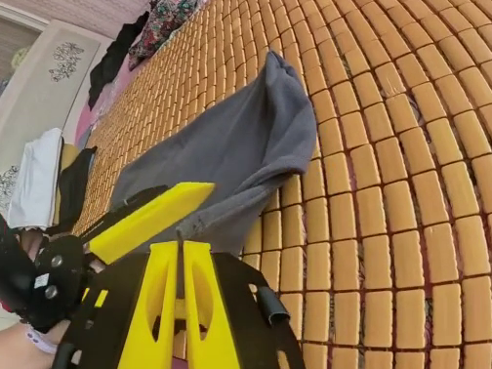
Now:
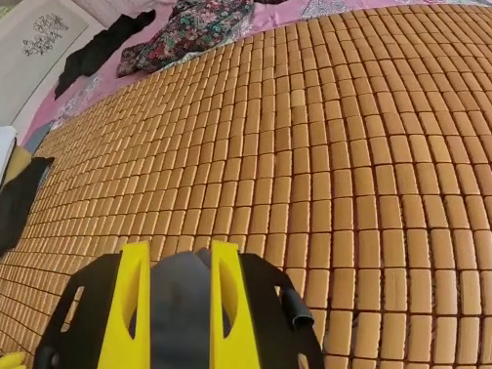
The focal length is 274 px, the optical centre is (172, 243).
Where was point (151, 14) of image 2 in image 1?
[146, 15]
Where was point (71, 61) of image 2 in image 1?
[95, 75]
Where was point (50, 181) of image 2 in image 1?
[96, 161]
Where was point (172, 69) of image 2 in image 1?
[164, 48]
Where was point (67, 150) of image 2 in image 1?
[105, 136]
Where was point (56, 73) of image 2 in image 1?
[85, 89]
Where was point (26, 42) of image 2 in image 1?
[52, 71]
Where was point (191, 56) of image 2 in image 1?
[174, 32]
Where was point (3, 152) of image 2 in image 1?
[55, 146]
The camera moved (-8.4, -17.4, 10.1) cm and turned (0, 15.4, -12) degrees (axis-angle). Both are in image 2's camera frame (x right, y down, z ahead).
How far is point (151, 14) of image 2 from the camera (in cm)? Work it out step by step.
Match in image 1: (146, 15)
Lens distortion: too large to triangulate
Estimated depth ≈ 93.3 cm
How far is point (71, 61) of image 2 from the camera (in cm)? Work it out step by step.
Match in image 1: (95, 75)
Lens distortion: too large to triangulate
Estimated depth ≈ 107.7 cm
